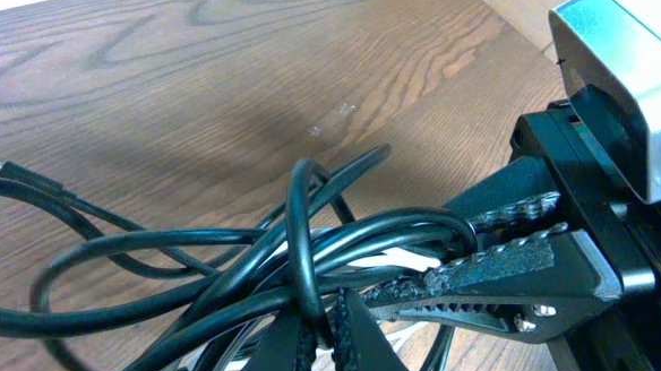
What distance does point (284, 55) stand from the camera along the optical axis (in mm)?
493

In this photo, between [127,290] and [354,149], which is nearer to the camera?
[127,290]

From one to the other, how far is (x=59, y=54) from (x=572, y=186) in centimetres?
47.5

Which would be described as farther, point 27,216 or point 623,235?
point 27,216

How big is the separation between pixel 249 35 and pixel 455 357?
459mm

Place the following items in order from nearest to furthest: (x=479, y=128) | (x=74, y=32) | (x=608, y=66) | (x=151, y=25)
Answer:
1. (x=608, y=66)
2. (x=74, y=32)
3. (x=151, y=25)
4. (x=479, y=128)

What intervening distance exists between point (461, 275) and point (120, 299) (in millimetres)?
287

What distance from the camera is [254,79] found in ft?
1.496

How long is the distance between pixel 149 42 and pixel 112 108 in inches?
4.18

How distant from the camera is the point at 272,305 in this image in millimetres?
78

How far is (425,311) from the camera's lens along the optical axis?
13.6 centimetres

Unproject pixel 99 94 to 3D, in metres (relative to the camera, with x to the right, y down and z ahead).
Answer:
(-0.242, -0.095, 0.377)

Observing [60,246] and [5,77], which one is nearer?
[60,246]

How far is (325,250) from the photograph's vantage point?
0.100 metres

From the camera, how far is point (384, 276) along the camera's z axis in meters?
0.122

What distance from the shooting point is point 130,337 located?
0.288 metres

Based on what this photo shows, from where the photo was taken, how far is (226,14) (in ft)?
1.628

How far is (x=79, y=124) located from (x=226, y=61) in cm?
18.1

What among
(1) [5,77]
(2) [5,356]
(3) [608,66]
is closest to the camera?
(3) [608,66]

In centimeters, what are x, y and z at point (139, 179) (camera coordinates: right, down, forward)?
(-18.4, -0.6, 35.0)

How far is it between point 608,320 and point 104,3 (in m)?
0.550

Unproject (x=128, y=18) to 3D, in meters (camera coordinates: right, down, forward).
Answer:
(-0.245, -0.203, 0.438)

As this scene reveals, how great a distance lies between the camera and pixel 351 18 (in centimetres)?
58.4
